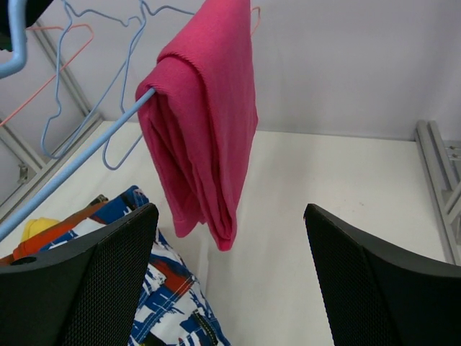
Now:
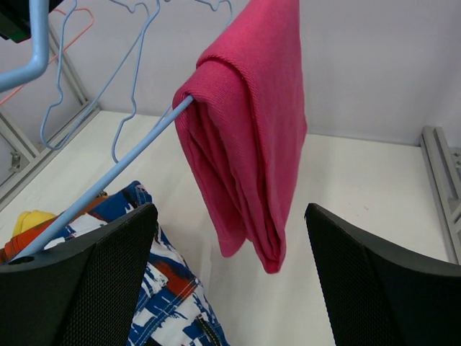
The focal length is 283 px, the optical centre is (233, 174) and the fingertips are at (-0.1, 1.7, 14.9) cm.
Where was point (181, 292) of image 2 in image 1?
[179, 289]
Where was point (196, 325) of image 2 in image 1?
[192, 319]
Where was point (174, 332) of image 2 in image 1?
[172, 326]
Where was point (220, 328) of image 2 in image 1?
[216, 322]
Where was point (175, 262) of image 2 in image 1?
[172, 260]
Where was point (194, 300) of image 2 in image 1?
[191, 296]
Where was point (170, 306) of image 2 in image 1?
[168, 302]
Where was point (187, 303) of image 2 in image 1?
[184, 299]
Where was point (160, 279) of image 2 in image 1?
[159, 277]
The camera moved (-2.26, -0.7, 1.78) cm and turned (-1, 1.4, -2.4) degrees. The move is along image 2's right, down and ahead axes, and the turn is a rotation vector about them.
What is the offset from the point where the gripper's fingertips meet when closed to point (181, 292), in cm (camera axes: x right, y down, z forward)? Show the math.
In image 1: (179, 289)
Lens distortion: small, but there's too little parallax to triangulate reliably
Depth by eye ≈ 35.8 cm
Right of the camera = (x − centre x) × depth ÷ focal length = (181 − 233) × 35.8 ÷ 283 = -6.6 cm
Down from the camera = (y − centre y) × depth ÷ focal length = (292 − 174) × 35.8 ÷ 283 = 14.9 cm
From the fingertips = (right, down, depth) − fingertips = (-6.6, 14.9, 35.8) − (-0.1, 1.7, 14.9) = (-6.5, 13.2, 20.9) cm
Would closing now pinch that exact spot? no
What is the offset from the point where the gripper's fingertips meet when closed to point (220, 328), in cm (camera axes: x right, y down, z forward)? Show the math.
In image 1: (216, 322)
Lens distortion: small
Without the rotation = (216, 322) rotated by (1, -1.4, 2.4) degrees = (203, 315)
Disparity in x = 203 − 220 = -17 px
Pixels from centre = 203 − 233 = -30 px
Depth = (focal length × move right − pixels from centre × move ahead) ÷ disparity = (283 × (-2.26) − (-30) × 1.78) ÷ (-17) = (-639.58 − (-53.4)) ÷ (-17) = -586.18 ÷ (-17) = 34.5 cm
Right of the camera ≈ -1.7 cm
Down from the camera ≈ 18.9 cm
From the fingertips = (right, down, depth) − fingertips = (-1.7, 18.9, 34.5) − (-0.1, 1.7, 14.9) = (-1.6, 17.2, 19.6) cm
Would closing now pinch that exact spot? no
